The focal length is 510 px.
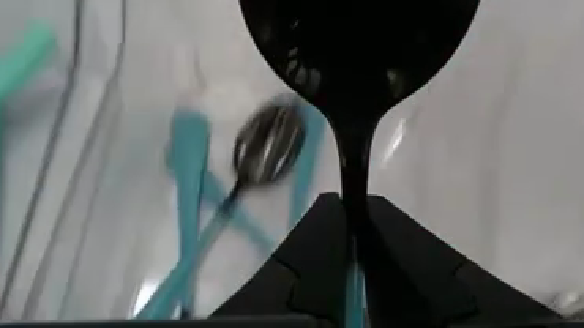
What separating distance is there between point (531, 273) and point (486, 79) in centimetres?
12.0

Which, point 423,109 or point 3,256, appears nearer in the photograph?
point 3,256

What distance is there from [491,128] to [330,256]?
0.853 feet

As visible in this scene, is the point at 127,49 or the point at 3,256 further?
the point at 127,49

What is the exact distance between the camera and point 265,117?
0.951 ft

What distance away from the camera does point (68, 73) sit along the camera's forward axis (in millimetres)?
292

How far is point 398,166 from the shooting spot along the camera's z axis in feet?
0.960

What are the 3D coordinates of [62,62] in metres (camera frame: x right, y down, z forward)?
(-0.132, -0.059, 0.295)

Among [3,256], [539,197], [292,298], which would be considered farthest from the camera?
[539,197]

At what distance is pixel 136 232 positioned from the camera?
0.266 meters

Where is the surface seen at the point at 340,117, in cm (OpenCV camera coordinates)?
(0.9, -0.9, 9.9)

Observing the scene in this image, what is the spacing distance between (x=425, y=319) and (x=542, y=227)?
258 millimetres

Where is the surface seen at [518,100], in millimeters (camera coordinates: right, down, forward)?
(143, -40, 315)

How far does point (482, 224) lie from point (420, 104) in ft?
0.258

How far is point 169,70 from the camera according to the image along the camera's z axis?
29.9cm

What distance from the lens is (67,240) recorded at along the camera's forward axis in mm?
262

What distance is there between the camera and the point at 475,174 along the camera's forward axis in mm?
296

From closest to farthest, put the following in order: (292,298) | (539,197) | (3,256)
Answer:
1. (292,298)
2. (3,256)
3. (539,197)

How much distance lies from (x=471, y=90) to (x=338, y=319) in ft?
0.927

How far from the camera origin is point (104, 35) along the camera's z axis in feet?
0.995

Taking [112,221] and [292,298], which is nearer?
[292,298]

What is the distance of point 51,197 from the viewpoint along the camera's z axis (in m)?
0.268

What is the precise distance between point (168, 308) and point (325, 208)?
0.178 meters
